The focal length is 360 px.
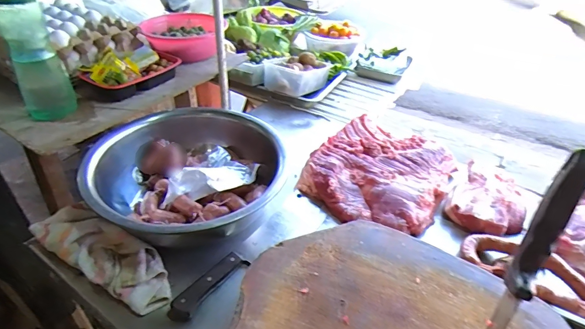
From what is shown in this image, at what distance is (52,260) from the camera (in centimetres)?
64.8

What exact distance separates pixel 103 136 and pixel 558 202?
2.500 ft

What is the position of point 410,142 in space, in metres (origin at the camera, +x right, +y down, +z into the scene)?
(0.288, -0.053, 0.881)

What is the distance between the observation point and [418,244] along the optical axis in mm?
592

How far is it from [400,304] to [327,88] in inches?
32.14

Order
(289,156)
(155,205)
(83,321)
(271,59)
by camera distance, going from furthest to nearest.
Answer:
(271,59) > (289,156) > (83,321) > (155,205)

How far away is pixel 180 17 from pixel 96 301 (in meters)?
0.867

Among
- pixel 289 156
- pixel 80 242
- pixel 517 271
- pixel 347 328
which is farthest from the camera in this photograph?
pixel 289 156

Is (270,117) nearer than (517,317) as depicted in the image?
No

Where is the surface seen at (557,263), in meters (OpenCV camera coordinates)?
(0.460, 0.172, 0.624)

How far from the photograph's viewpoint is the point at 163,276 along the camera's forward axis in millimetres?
605

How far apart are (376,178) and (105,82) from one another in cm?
62.1

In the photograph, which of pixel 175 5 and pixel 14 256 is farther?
pixel 175 5

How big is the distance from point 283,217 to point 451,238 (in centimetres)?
35.2

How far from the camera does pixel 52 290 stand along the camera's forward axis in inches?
45.11

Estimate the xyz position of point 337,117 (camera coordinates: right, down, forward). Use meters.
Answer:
(0.141, -0.146, 1.135)

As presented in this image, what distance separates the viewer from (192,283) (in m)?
0.608

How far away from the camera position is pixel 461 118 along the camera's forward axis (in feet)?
8.740

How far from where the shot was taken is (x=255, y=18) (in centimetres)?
156.3

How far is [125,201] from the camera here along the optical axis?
735mm

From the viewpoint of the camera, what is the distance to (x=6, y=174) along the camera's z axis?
174.3cm

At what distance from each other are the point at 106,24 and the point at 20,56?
23.2cm

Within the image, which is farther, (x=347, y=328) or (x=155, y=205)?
(x=155, y=205)
